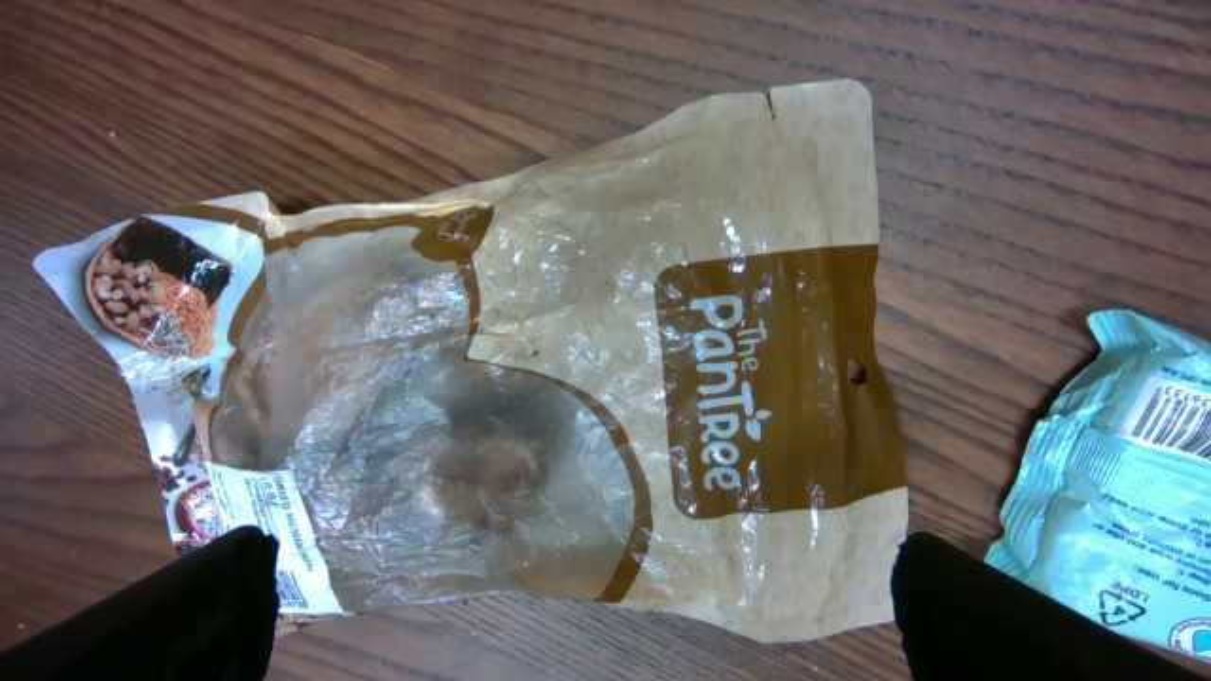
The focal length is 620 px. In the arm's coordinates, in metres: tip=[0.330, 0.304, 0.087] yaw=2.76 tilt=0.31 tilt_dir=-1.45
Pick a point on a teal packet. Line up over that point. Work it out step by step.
Teal packet: at (1117, 475)
Going straight down, the gripper lands at: (642, 427)
Error right in the picture ~ 0.116 m
Error up in the picture ~ -0.006 m
Picture right, in the arm's axes = (cos(yaw), sin(yaw)) = (cos(2.76), sin(2.76)) = (-0.928, 0.372)
Picture up, in the arm's axes = (-sin(yaw), cos(yaw)) = (-0.372, -0.928)
Move = error right * picture right + error up * picture up = 0.116 * (-0.928, 0.372) + (-0.006) * (-0.372, -0.928) = (-0.105, 0.049) m
Target = tip + move = (0.330, 0.304) + (-0.105, 0.049) = (0.225, 0.353) m
Distance to move = sqrt((-0.105)**2 + 0.049**2) = 0.116 m
Lined up before the move (within 0.02 m)? 0.116 >= 0.02, so no
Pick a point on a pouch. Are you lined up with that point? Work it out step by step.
Pouch: at (570, 381)
Going straight down, the gripper lands at: (642, 427)
Error right in the picture ~ -0.019 m
Error up in the picture ~ 0.012 m
Picture right, in the arm's axes = (cos(yaw), sin(yaw)) = (cos(2.76), sin(2.76)) = (-0.928, 0.372)
Picture up, in the arm's axes = (-sin(yaw), cos(yaw)) = (-0.372, -0.928)
Move = error right * picture right + error up * picture up = -0.019 * (-0.928, 0.372) + 0.012 * (-0.372, -0.928) = (0.013, -0.018) m
Target = tip + move = (0.330, 0.304) + (0.013, -0.018) = (0.343, 0.286) m
Distance to move = sqrt(0.013**2 + (-0.018)**2) = 0.022 m
Lined up (within 0.02 m)? 0.022 >= 0.02, so no
